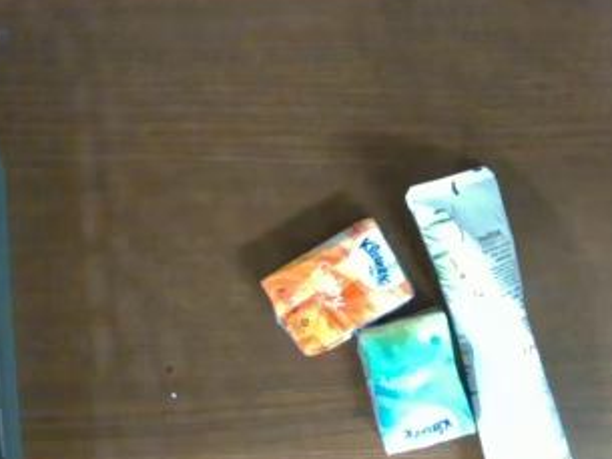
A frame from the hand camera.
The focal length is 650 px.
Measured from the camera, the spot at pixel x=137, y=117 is 16.2 in away.
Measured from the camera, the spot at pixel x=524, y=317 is 13.4 in away.
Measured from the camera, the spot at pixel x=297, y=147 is 15.8 in away.
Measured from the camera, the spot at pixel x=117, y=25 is 16.4 in away.
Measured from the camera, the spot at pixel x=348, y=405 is 15.4 in away.
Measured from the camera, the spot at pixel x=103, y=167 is 16.2 in away.
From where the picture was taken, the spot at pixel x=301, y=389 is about 15.6 in away.
